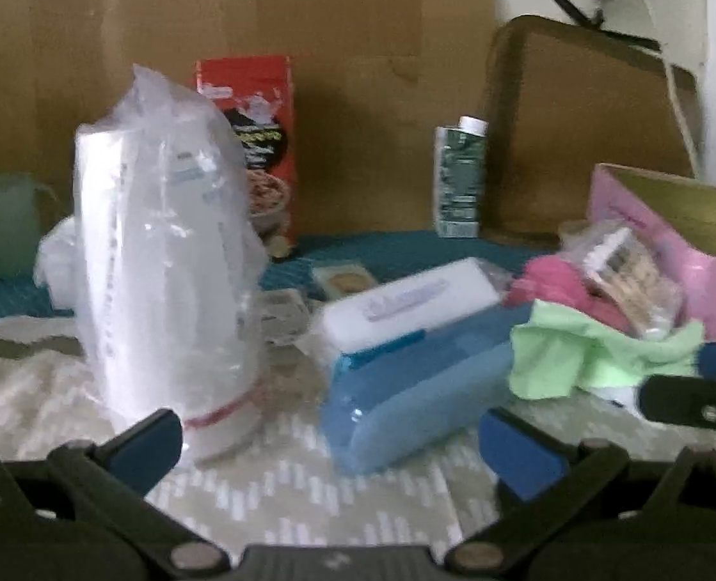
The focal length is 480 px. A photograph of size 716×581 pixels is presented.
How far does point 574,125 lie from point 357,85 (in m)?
0.269

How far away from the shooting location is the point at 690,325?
0.265 m

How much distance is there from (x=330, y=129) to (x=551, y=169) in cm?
27.1

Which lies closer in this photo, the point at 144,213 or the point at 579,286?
the point at 144,213

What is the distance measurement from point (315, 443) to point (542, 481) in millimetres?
134

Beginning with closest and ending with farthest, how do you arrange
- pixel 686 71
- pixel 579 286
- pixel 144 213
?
pixel 144 213 → pixel 579 286 → pixel 686 71

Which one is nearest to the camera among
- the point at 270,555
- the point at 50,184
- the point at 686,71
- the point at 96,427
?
the point at 270,555

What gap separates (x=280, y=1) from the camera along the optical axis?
1.387 ft

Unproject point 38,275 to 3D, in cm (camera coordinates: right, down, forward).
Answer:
(-25.9, -1.4, 32.4)

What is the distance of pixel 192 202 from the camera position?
17.5 centimetres

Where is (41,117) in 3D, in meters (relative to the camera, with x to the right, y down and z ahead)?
(-0.350, -0.198, 0.421)

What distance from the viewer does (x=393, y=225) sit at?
54.8 cm

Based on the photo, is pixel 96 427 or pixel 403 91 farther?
pixel 403 91

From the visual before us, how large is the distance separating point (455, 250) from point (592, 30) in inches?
14.13

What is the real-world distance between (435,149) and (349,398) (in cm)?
37.9

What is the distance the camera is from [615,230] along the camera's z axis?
0.967 feet

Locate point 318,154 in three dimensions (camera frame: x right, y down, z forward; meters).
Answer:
(-0.042, -0.148, 0.504)

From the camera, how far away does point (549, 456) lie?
0.334ft

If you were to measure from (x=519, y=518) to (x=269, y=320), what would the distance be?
0.251 m

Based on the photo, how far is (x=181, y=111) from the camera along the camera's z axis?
0.169m

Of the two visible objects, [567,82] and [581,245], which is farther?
[567,82]

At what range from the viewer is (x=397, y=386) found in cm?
18.8

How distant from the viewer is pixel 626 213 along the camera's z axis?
1.333ft
